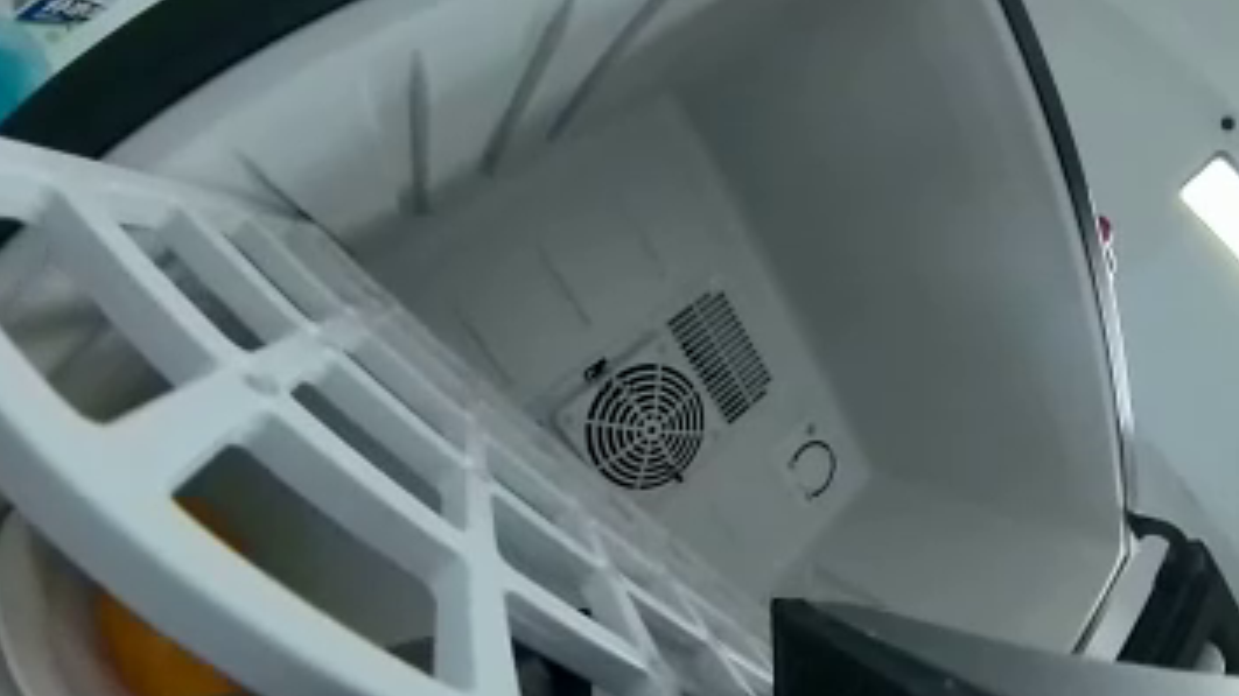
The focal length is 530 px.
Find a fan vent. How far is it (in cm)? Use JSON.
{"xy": [712, 330], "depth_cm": 35.5}
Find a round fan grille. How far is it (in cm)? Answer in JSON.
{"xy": [642, 424], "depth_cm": 33.9}
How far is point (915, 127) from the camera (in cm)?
22.2
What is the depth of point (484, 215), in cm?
29.2
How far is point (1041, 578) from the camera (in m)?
0.273
